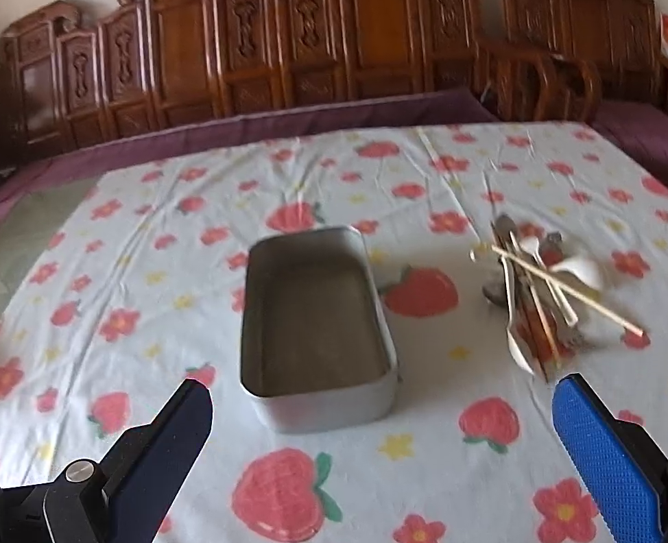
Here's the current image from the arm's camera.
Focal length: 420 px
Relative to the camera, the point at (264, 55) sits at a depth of 1306 millimeters.
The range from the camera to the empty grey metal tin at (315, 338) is 404 millimeters.
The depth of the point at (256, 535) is 261 millimeters.
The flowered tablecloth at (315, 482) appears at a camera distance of 291 millimeters.
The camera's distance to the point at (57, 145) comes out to 1431 millimeters.
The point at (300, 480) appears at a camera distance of 293 millimeters.
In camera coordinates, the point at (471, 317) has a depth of 402 millimeters.
